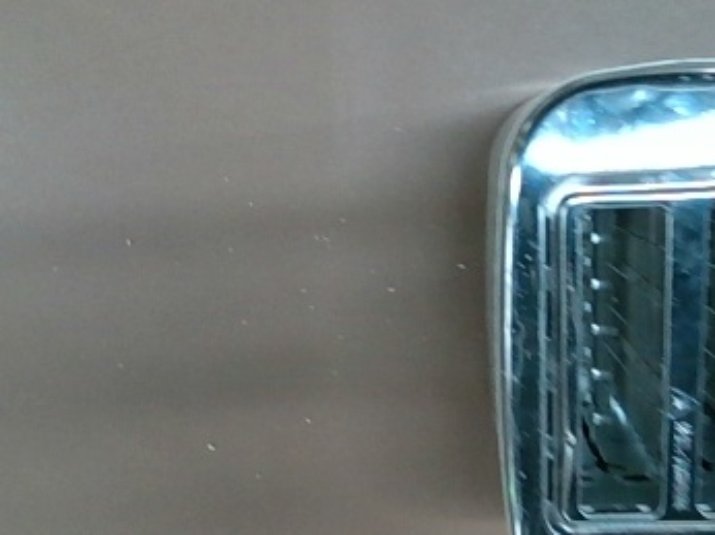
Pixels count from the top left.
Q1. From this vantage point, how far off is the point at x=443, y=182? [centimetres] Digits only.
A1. 51.8

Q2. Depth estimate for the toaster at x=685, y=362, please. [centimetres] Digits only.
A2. 34.0

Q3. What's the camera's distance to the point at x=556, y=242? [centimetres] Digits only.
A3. 33.8

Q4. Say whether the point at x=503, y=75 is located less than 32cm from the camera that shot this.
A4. No

